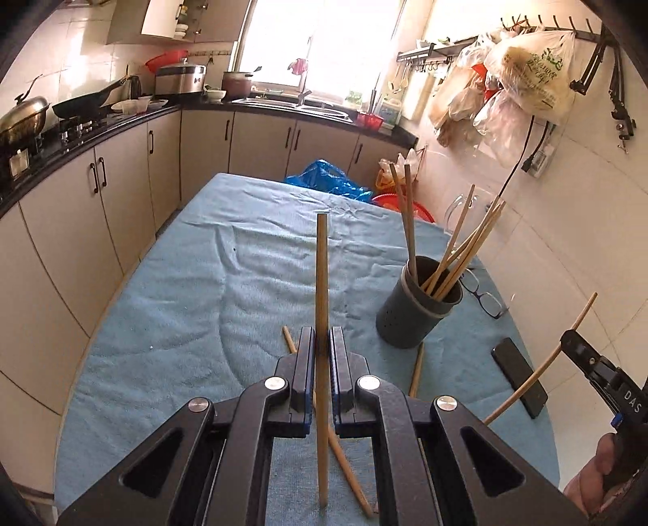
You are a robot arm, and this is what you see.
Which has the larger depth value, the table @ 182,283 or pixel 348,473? That would be the table @ 182,283.
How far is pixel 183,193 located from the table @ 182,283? Around 151.2 centimeters.
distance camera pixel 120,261 Looks like 91.4 centimeters.
